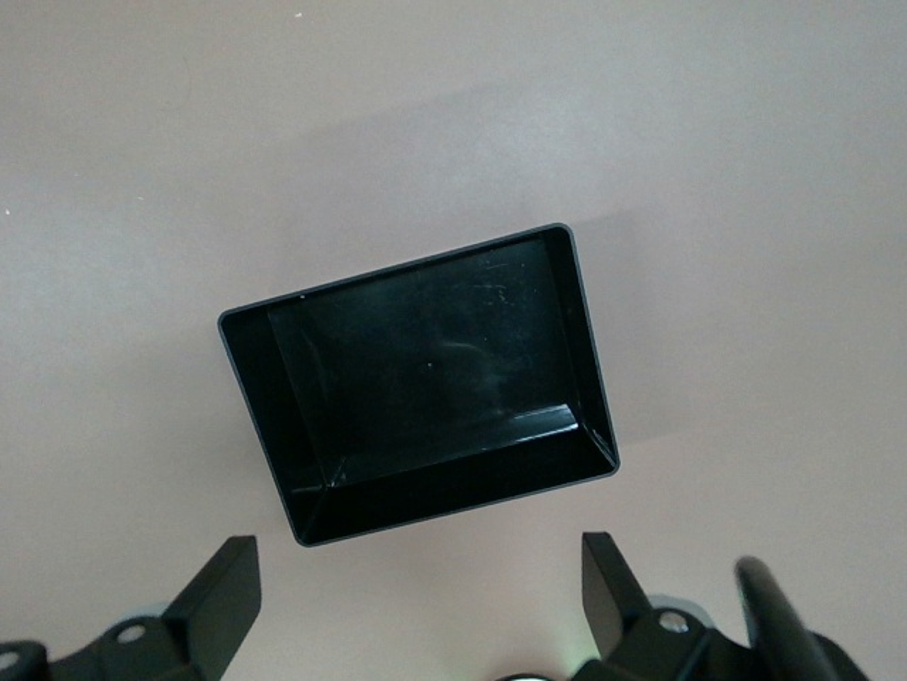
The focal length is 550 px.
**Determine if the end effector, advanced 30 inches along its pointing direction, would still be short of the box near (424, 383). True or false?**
False.

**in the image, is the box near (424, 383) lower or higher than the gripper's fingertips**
Higher.

